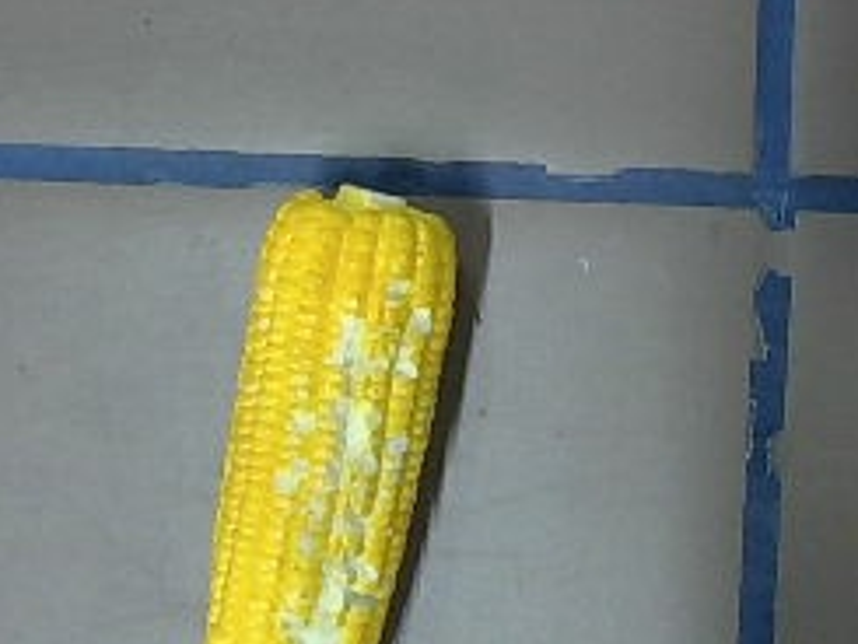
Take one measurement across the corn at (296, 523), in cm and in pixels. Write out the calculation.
Physical span ≈ 4.7 cm
Endpoints: (222, 510), (405, 542)
Apparent span = √((405 − 222)² + (542 − 510)²) = 186 px
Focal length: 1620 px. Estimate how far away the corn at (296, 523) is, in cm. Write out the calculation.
Depth = focal length × physical span / apparent span = 1620 × 4.7 / 186 = 40.9 cm
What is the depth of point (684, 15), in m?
0.439
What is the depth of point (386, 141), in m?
0.445
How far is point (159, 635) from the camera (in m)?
0.459
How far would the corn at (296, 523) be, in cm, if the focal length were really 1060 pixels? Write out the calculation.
Depth = focal length × physical span / apparent span = 1060 × 4.7 / 186 = 26.8 cm
